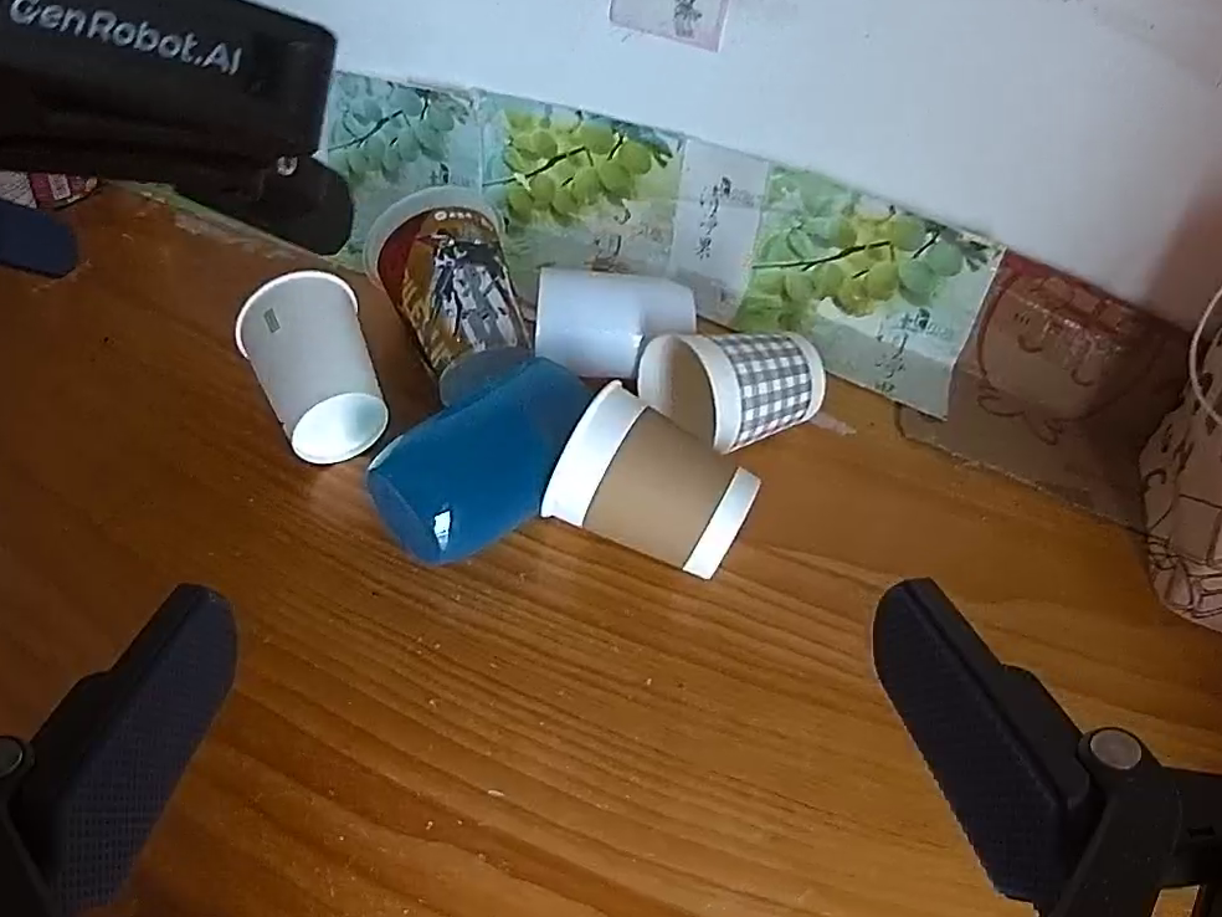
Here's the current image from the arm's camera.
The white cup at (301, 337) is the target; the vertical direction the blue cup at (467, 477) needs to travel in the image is up.
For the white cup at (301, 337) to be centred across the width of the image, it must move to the right.
